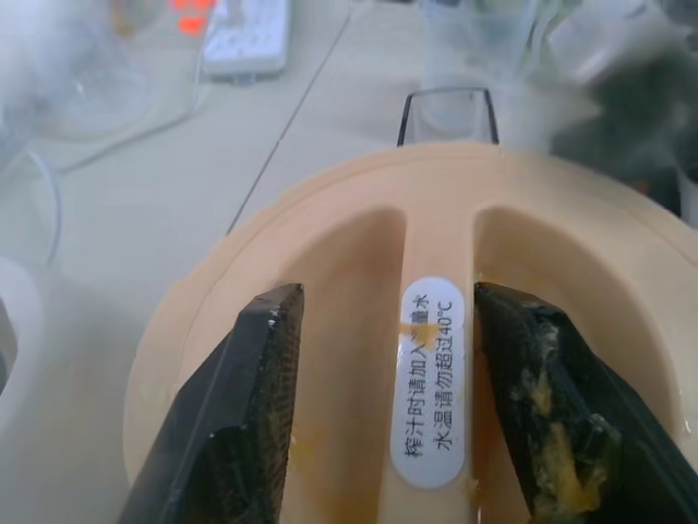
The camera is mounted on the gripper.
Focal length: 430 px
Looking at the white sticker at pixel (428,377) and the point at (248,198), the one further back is the point at (248,198).
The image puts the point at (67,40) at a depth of 39 centimetres.
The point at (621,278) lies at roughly 10 centimetres from the camera.
